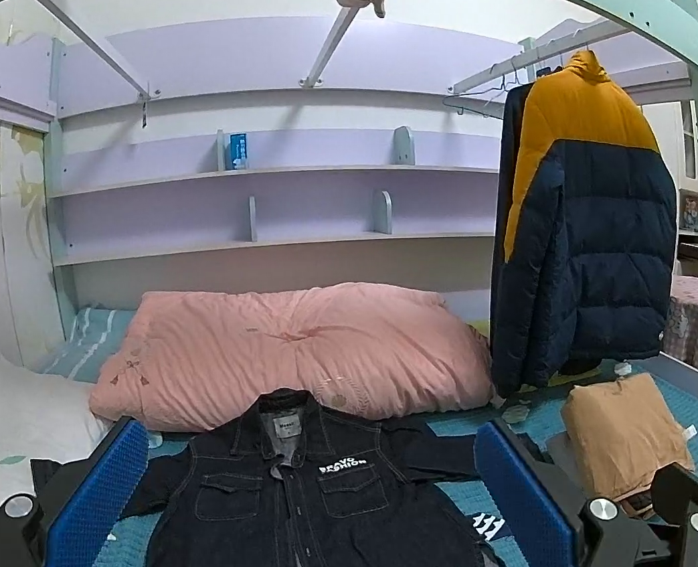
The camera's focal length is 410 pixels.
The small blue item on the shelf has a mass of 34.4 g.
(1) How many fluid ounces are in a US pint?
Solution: There are 16 US fluid ounces in a US pint.
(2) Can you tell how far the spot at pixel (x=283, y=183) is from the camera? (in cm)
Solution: 138.1 centimetres
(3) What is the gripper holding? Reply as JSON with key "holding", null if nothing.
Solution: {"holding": null}
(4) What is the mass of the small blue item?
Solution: The small blue item has a mass of 34.4 g.
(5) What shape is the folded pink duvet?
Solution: Roughly a long rectangle
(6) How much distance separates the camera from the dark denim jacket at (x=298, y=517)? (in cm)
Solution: 63.2 centimetres
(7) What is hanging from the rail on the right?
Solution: A yellow and navy puffer jacket
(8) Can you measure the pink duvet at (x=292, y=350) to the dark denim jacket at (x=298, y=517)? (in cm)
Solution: 40.6 centimetres
